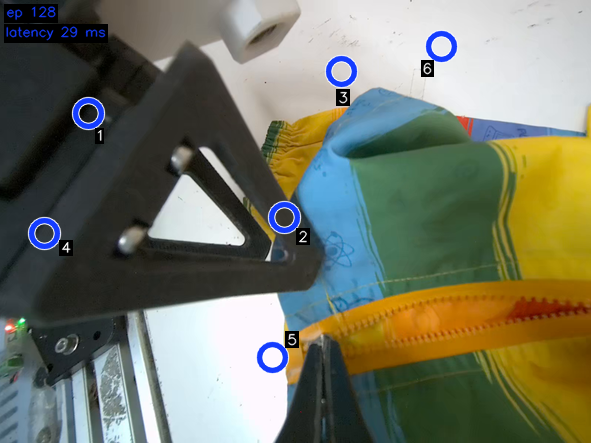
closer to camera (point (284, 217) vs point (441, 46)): point (284, 217)
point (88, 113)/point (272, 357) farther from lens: point (272, 357)
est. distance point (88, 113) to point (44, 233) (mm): 25
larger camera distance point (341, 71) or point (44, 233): point (341, 71)
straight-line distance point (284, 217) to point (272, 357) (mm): 125
